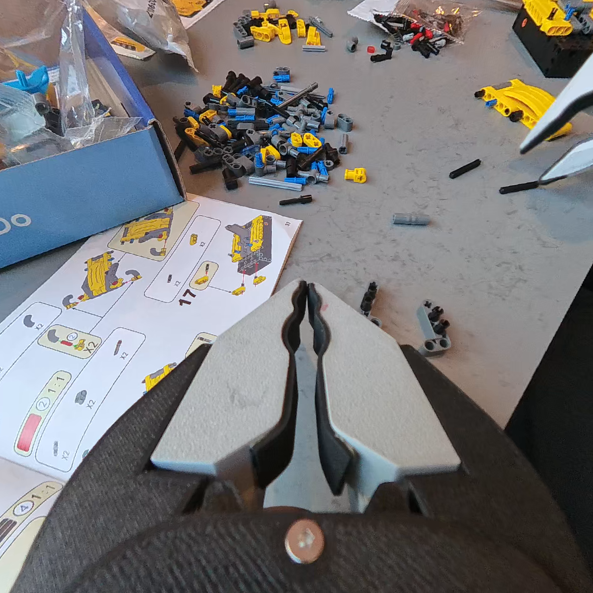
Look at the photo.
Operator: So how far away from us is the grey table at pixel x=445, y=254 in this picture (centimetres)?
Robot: 21.2 cm
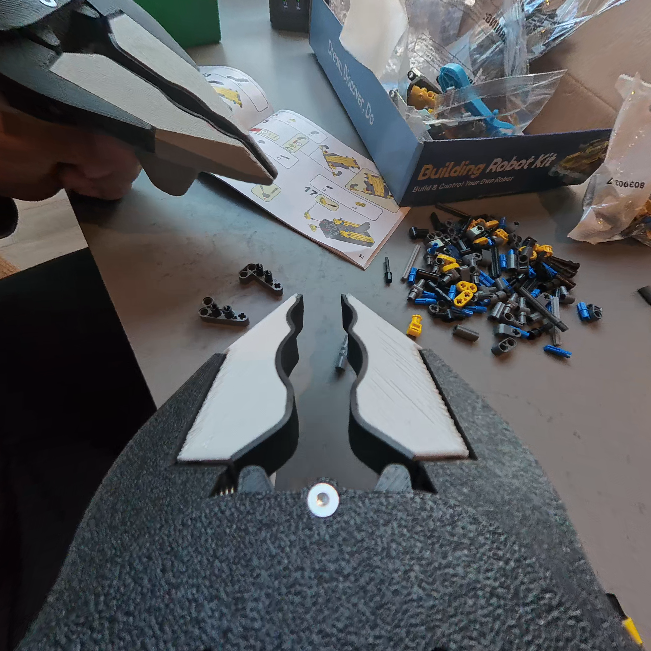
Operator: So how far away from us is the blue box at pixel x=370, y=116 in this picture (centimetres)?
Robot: 26.4 cm
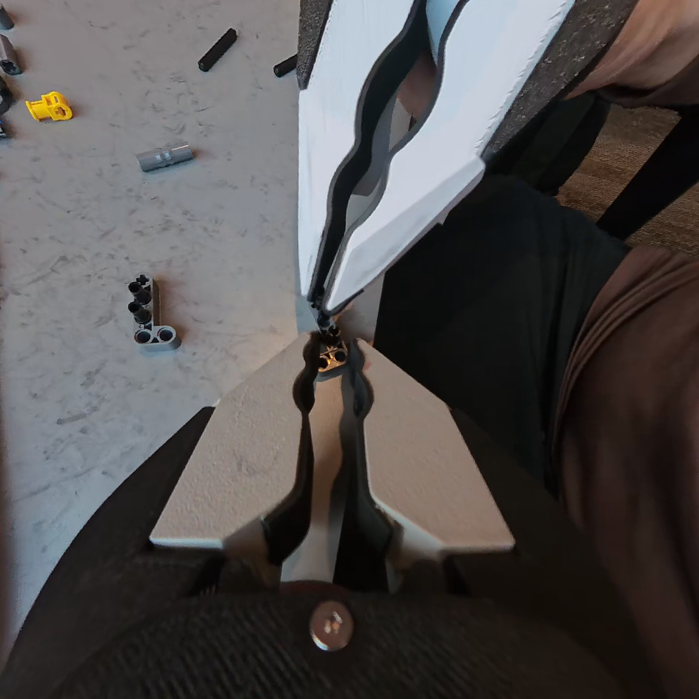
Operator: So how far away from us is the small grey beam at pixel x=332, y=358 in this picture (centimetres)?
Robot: 14.7 cm
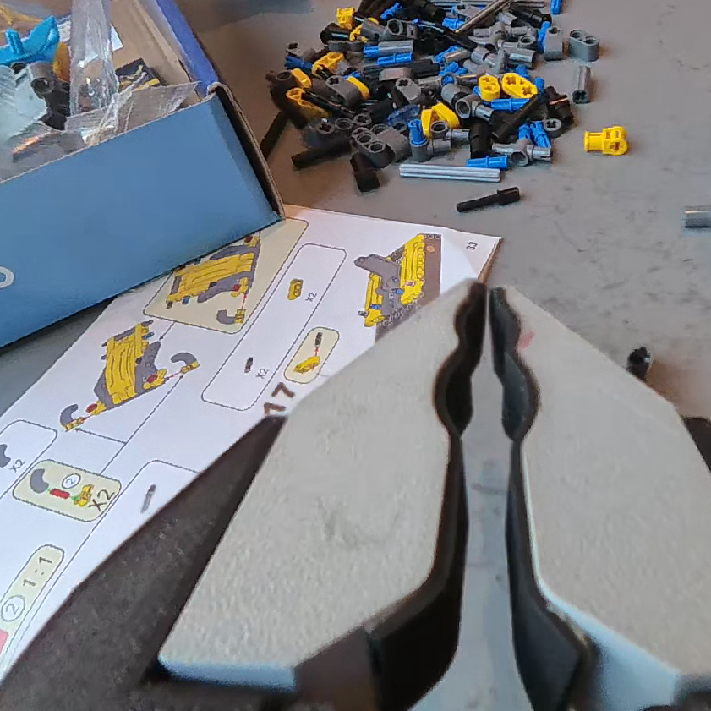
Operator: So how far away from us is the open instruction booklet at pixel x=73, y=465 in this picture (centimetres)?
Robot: 21.6 cm
